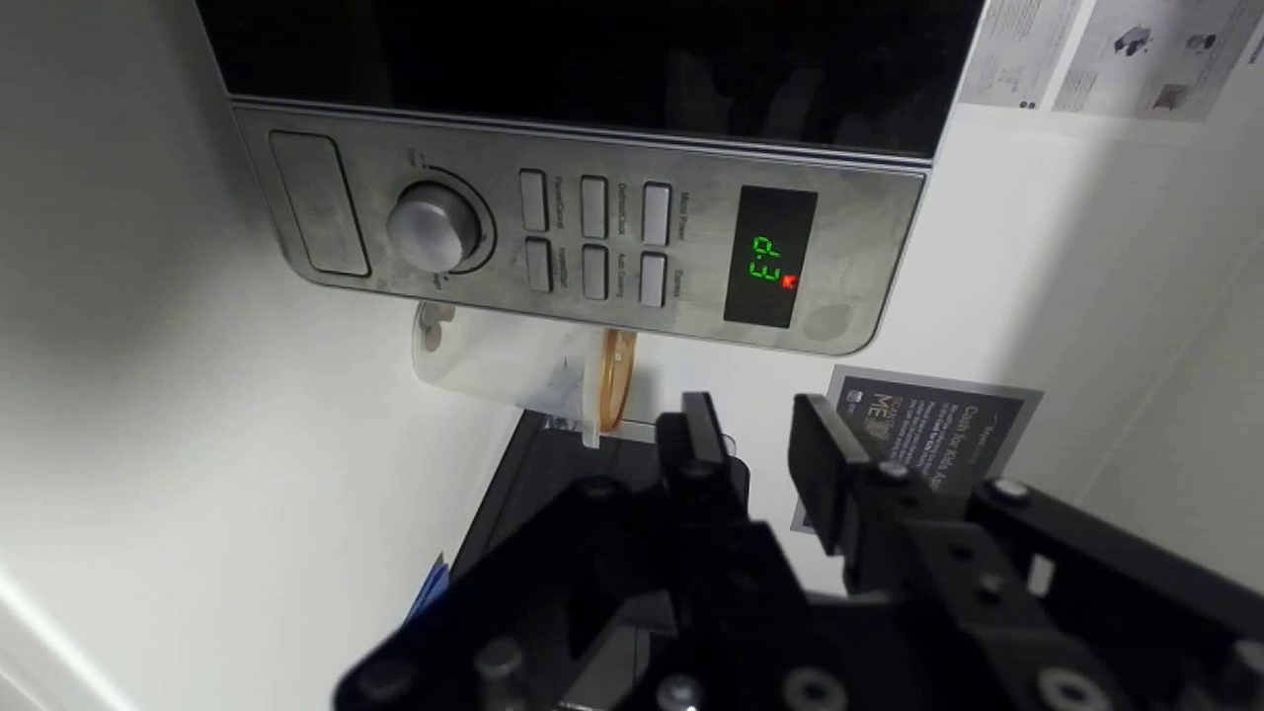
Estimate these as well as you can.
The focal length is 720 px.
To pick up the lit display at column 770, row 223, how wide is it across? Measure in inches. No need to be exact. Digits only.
1
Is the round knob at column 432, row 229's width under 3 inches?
Yes.
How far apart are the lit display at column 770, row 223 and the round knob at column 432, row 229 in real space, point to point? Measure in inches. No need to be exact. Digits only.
5
